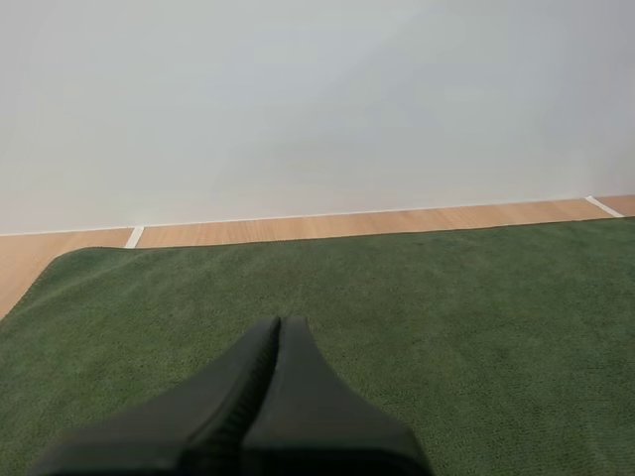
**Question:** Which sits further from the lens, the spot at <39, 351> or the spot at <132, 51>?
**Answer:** The spot at <132, 51>

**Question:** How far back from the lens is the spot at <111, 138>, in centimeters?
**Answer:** 41.6 cm

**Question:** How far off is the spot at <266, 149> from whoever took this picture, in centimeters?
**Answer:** 44.5 cm

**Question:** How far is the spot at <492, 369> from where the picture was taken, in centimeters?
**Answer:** 28.0 cm

